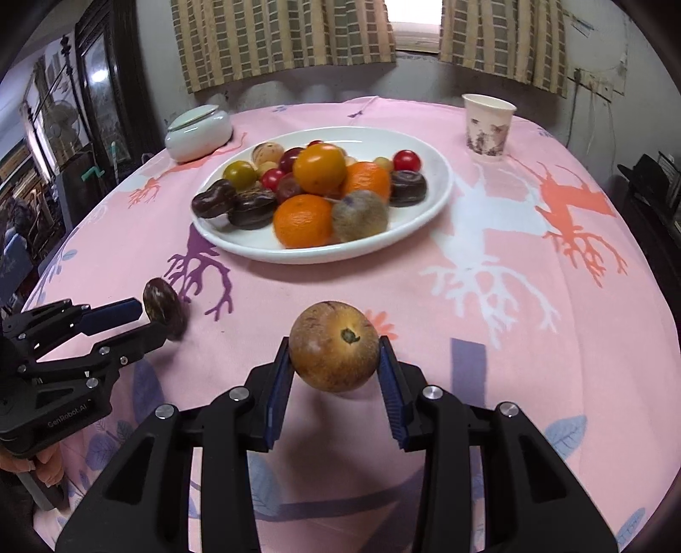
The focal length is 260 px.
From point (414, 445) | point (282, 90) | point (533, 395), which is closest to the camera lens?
point (414, 445)

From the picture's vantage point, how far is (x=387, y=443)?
111 millimetres

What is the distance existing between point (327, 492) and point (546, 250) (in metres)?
0.237

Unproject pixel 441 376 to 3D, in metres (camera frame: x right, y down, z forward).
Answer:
(0.058, 0.055, 0.131)

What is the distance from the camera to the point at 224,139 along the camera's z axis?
1.354 ft

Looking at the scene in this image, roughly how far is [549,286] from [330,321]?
169 millimetres

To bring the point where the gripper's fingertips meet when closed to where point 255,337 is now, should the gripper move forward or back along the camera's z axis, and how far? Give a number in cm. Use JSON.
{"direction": "forward", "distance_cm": 3.2}

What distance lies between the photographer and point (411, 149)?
269 mm

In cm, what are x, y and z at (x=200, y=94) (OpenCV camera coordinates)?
(-67.1, -90.3, 92.2)

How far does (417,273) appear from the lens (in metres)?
0.181

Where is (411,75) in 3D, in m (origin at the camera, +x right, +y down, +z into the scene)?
(0.272, -0.738, 0.712)

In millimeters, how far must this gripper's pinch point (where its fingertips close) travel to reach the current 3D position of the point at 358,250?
62

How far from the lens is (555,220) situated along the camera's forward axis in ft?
0.621

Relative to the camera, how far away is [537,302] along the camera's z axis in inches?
5.74

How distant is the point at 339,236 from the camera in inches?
6.65

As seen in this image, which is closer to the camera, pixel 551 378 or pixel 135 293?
pixel 551 378

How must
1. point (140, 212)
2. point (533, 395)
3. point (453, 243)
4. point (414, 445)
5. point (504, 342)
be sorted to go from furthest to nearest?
point (140, 212) → point (453, 243) → point (504, 342) → point (533, 395) → point (414, 445)

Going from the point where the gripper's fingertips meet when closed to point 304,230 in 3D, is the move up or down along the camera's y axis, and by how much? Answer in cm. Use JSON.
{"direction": "up", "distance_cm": 6.8}

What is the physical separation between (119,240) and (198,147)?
9.01 inches

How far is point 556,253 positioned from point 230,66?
1205 mm

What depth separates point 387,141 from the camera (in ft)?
0.950

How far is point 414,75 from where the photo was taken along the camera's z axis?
70.9 centimetres

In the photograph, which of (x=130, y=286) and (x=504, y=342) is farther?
(x=130, y=286)

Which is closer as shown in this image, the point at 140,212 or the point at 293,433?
the point at 293,433

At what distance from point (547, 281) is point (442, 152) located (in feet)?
0.736

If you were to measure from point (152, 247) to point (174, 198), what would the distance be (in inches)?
3.98

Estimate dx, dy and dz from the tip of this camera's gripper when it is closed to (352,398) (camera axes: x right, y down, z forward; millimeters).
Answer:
(7, 28, 1)
